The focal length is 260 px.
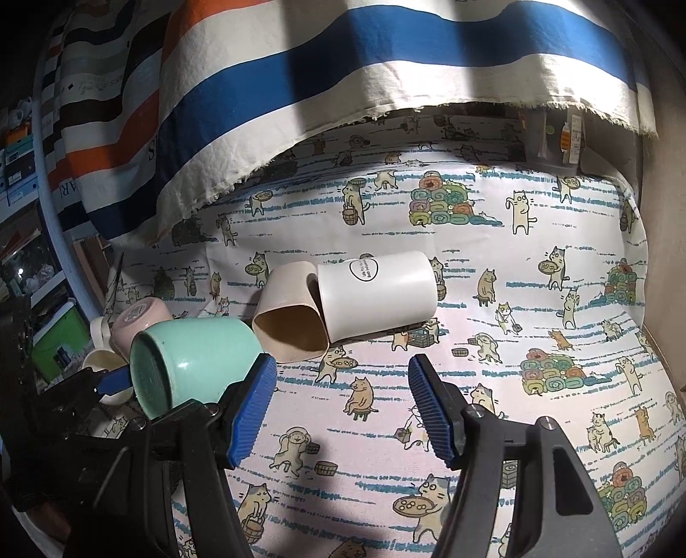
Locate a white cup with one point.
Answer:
[377,296]

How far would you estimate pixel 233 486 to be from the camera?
14.8 cm

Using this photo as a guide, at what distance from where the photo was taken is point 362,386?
0.722ft

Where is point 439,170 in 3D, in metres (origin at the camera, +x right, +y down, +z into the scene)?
(0.104, -0.129, 0.252)

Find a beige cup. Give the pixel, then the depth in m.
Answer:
(292,318), 0.289 m

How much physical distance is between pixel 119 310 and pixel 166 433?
59.3cm

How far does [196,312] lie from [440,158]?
1.419ft

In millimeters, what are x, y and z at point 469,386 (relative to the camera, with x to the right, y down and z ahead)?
(106, 82, 194)

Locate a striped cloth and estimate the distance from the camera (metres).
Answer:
[300, 86], 0.206 metres

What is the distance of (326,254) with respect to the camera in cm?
32.7

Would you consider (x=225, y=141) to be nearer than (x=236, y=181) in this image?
Yes

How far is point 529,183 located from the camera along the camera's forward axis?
0.222 meters

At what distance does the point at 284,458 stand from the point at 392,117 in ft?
1.509

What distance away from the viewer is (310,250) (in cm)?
32.9

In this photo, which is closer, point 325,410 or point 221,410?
point 221,410

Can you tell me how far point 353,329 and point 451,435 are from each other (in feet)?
0.600

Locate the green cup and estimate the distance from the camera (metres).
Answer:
(193, 361), 0.145 metres

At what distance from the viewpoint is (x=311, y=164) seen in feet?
1.218

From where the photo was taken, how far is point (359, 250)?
316 mm

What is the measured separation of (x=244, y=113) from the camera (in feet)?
0.625

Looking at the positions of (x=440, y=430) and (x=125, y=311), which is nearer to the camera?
(x=440, y=430)
